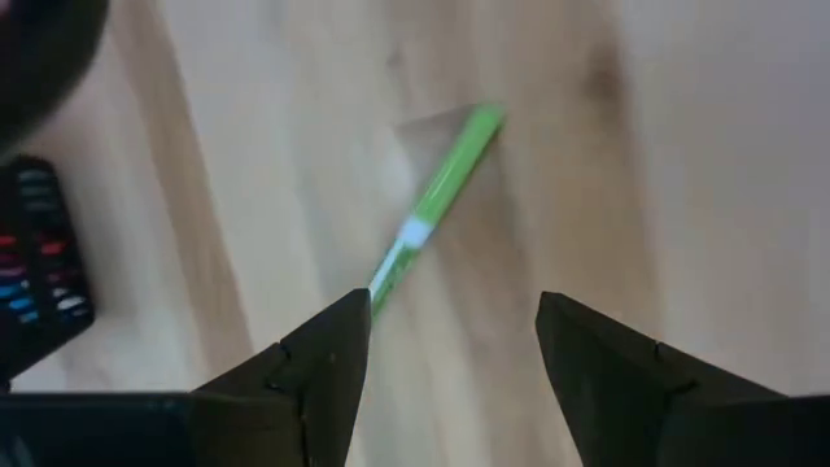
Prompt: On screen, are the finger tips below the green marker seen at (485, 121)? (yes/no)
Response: yes

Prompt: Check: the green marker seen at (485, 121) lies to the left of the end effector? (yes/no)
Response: no

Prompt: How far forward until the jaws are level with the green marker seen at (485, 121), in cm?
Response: 6.3

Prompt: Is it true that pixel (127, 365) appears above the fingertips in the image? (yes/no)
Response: no

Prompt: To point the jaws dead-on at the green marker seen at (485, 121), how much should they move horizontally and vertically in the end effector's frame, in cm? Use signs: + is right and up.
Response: [1.5, 4.3]

